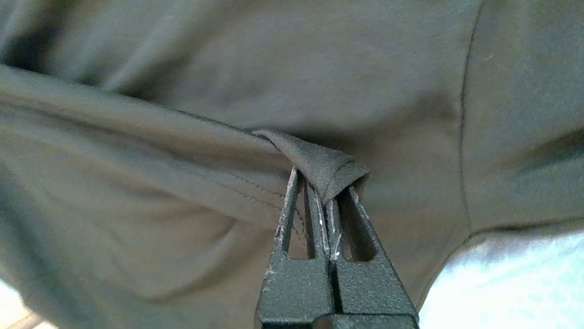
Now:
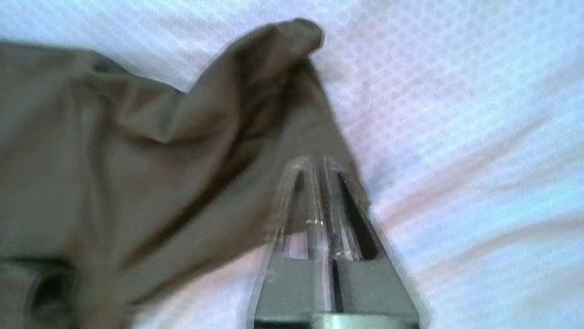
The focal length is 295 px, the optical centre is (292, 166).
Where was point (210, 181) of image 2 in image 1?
out of view
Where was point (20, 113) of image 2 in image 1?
out of view
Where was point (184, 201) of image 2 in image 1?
out of view
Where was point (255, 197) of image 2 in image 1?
out of view
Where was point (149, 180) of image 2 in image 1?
out of view
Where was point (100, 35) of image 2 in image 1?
out of view
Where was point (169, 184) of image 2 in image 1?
out of view
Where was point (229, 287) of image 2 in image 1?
out of view
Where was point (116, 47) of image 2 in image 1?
out of view
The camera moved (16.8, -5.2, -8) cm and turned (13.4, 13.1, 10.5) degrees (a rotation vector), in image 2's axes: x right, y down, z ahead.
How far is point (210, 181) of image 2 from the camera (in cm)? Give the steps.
In image 1: out of view, so can't triangulate
Depth by eye ≈ 18.5 cm
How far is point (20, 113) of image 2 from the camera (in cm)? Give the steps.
In image 1: out of view, so can't triangulate
Depth by eye ≈ 19.8 cm
